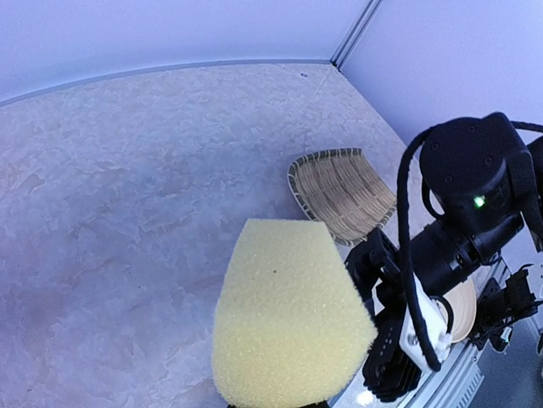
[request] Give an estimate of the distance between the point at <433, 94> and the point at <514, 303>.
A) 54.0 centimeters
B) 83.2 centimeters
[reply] A)
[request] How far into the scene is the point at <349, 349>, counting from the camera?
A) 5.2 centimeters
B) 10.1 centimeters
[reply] A)
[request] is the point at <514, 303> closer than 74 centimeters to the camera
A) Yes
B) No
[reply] A)
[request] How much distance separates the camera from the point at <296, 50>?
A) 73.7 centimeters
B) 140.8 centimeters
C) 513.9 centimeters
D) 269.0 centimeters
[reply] A)
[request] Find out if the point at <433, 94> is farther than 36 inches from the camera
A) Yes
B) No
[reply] B)
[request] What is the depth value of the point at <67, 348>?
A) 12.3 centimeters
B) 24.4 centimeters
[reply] B)
